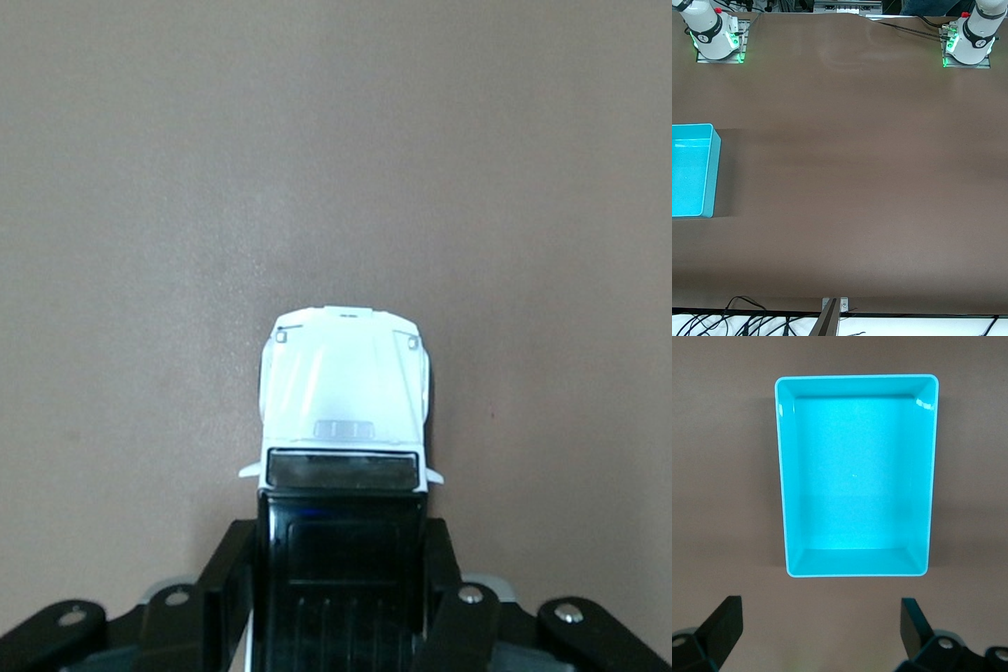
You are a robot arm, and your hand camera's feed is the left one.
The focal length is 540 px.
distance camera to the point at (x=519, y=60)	19.1cm.
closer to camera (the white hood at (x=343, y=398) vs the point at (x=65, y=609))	The point at (x=65, y=609).
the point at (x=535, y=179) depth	18.7cm.
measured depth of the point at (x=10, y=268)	18.9cm.
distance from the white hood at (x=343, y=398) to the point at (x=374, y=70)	11.9cm.
